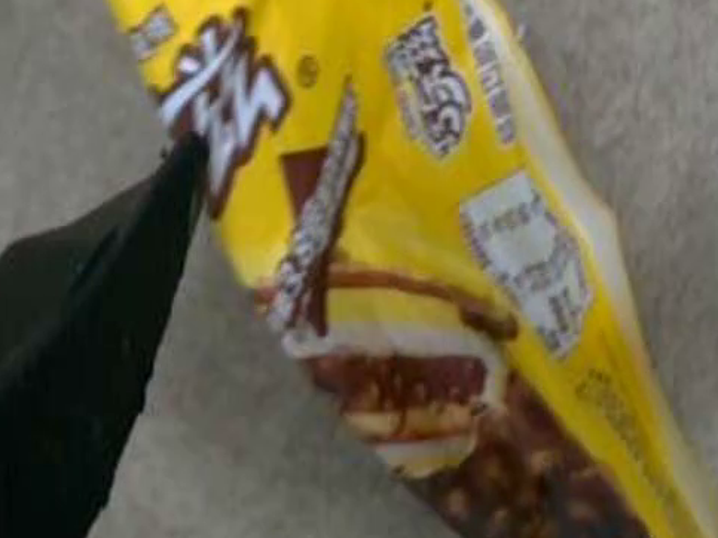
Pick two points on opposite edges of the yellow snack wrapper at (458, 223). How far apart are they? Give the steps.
True span ≈ 6.8 cm
Edge pixels: (270, 321), (575, 163)
Span in the image = √((575 - 270)² + (321 - 163)²) = 343 px
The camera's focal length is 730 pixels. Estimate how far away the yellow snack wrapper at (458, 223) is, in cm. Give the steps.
Depth = focal length · true span / span in the image = 730 · 6.8 / 343 = 14.5 cm
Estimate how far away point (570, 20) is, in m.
0.17
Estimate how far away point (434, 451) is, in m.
0.15
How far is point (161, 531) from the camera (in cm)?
15.4
